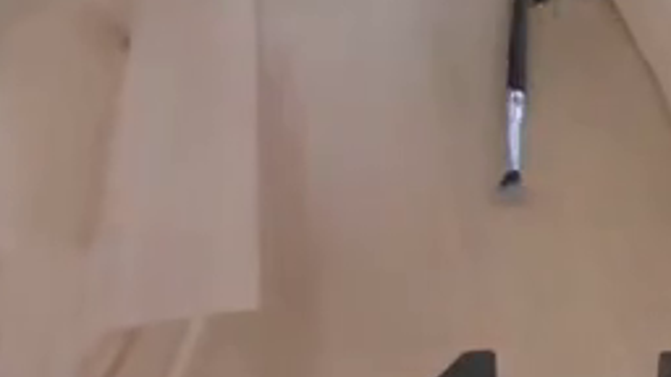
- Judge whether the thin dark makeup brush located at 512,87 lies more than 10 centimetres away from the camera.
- yes
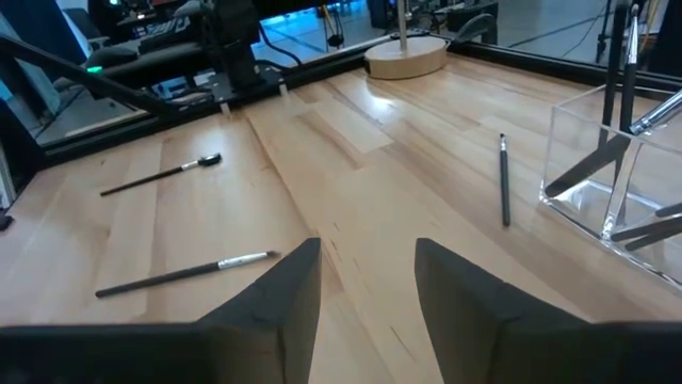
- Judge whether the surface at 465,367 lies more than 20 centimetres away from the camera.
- no
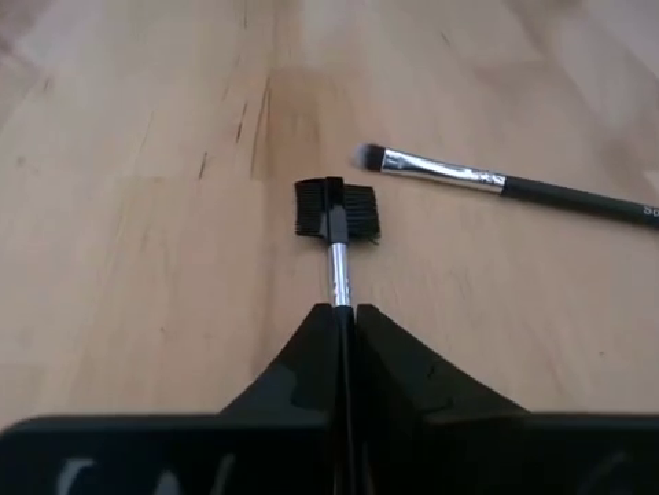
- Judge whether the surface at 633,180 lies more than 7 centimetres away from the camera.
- yes
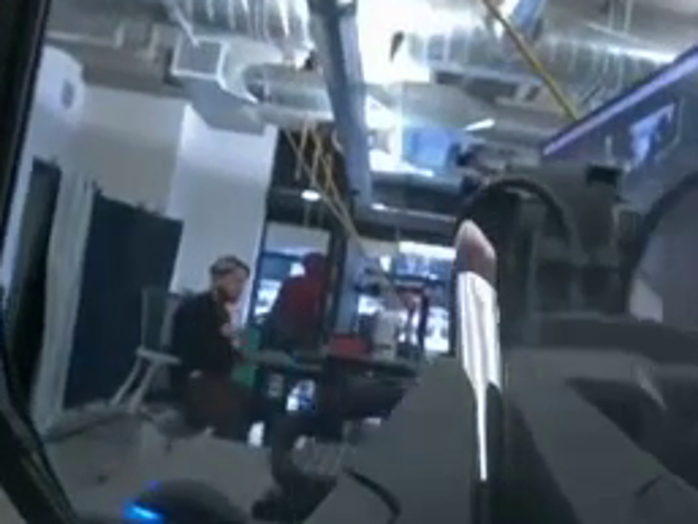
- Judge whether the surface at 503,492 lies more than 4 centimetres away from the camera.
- yes
